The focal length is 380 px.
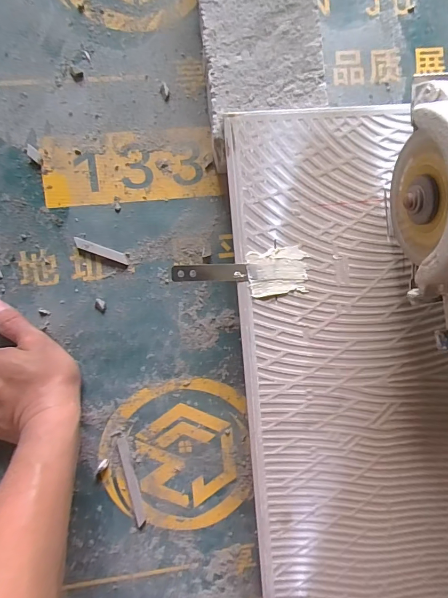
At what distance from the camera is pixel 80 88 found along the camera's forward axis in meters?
0.353

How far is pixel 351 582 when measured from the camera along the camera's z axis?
0.359 meters

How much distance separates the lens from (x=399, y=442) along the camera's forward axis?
1.133 feet

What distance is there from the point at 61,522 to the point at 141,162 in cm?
30.3

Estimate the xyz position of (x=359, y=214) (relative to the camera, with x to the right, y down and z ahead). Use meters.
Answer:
(0.119, -0.074, 0.322)

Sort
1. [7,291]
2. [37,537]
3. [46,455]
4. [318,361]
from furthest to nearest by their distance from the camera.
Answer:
[7,291] > [318,361] > [46,455] > [37,537]

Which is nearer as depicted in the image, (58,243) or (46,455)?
(46,455)

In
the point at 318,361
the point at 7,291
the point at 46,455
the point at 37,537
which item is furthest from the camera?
the point at 7,291

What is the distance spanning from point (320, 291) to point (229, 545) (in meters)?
0.286

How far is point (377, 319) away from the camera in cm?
33.3

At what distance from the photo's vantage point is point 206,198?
370 millimetres

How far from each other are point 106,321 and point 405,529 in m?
0.344

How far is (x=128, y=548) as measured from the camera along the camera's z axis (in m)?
0.399

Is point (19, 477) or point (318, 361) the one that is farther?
point (318, 361)

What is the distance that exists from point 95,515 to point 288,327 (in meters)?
0.273

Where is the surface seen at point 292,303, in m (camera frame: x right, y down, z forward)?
(0.060, 0.003, 0.327)

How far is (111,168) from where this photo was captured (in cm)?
36.2

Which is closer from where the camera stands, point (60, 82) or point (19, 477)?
point (19, 477)

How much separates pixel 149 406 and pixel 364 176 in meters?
0.297

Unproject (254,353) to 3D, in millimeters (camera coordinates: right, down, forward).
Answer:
(28, 47, 330)

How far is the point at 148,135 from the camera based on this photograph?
14.17 inches

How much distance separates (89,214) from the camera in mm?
366

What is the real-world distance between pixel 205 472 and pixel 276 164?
1.015 ft
